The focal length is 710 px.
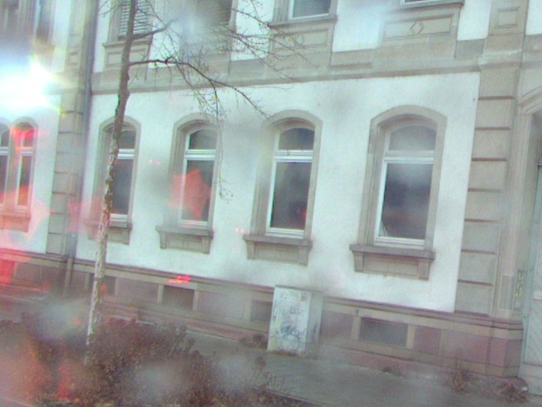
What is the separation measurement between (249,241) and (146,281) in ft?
9.54

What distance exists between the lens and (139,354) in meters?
7.34

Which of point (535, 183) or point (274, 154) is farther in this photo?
point (274, 154)

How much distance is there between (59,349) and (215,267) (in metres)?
6.09

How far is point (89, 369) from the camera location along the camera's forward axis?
7.67m

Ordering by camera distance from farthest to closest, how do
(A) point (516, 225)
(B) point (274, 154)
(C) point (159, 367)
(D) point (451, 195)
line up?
1. (B) point (274, 154)
2. (D) point (451, 195)
3. (A) point (516, 225)
4. (C) point (159, 367)

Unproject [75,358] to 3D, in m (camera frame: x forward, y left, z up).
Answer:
(7.73, 1.96, -1.54)

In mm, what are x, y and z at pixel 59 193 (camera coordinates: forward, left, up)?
(16776, 4417, 126)

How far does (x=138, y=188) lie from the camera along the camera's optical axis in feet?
50.3

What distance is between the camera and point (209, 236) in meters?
13.5

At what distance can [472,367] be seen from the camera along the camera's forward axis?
371 inches

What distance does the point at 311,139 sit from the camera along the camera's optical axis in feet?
41.7

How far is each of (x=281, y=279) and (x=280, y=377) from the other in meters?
3.16

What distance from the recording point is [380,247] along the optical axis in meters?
10.9

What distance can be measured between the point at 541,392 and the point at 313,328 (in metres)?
3.77

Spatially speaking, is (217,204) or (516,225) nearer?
(516,225)

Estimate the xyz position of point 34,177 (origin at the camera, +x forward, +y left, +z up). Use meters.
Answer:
(17.65, 5.14, 0.47)

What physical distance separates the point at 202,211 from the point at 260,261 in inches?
61.1

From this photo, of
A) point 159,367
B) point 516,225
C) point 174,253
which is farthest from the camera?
point 174,253

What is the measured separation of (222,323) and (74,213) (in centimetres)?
510

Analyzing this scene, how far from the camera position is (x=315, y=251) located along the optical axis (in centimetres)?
1186

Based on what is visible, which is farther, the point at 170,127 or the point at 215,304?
the point at 170,127

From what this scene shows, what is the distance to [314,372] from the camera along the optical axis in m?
10.2
